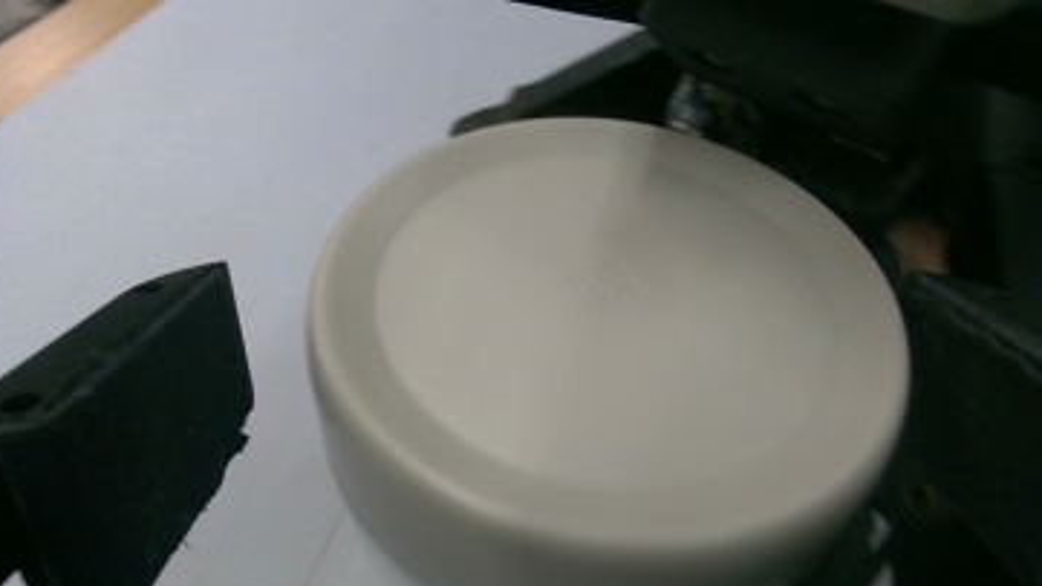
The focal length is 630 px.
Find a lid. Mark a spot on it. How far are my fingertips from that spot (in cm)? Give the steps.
Where the fingertips would meet: pixel (550, 319), depth ≈ 10.8 cm
Lid: pixel (604, 359), depth ≈ 7.2 cm
Forward = object depth − fingertip depth = 7.2 − 10.8 = -3.6 cm
Right of the fingertips ≈ 0.5 cm
Down from the fingertips ≈ 0.6 cm
Straight-line distance = √(forward² + right² + down²) = √((-3.6)² + 0.5² + 0.6²) = 3.7 cm
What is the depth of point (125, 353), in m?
0.064
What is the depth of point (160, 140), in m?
0.362
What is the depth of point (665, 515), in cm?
6.1
